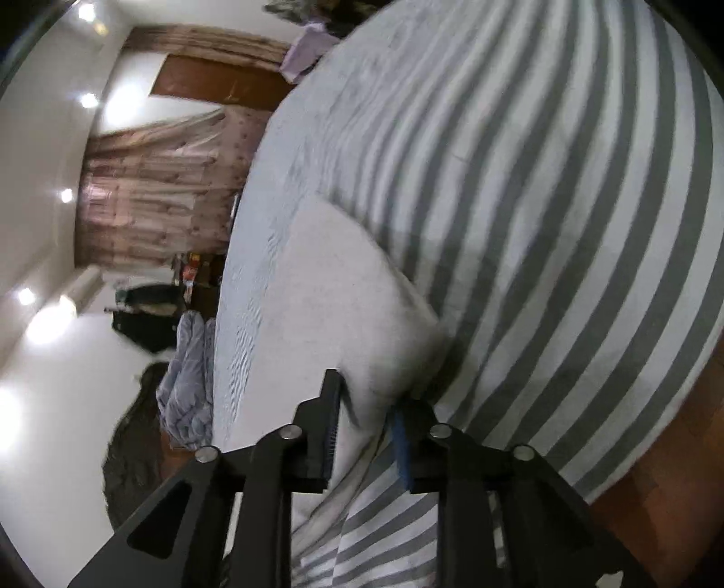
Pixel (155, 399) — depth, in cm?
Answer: Depth: 162.1 cm.
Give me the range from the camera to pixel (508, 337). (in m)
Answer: Depth: 0.090 m.
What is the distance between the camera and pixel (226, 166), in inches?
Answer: It's about 110.6 in away.
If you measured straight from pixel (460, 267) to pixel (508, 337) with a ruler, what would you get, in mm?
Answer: Just about 38 mm.
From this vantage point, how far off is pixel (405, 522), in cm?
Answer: Its depth is about 10.9 cm.
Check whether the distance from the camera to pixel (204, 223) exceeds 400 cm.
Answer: No
